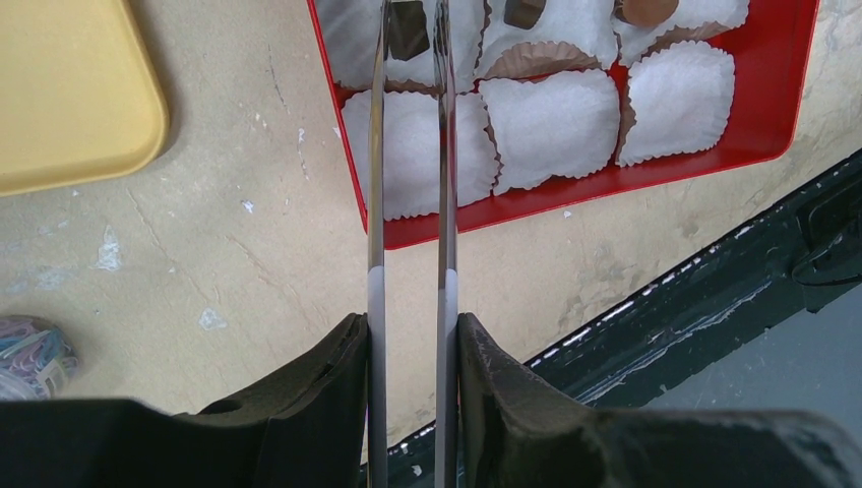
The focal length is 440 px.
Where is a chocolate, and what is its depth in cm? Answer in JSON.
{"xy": [409, 32], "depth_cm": 22.5}
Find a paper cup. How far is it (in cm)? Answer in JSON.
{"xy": [351, 41], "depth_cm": 22.6}
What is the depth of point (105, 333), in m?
0.278
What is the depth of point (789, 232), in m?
0.351
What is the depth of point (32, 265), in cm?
25.3
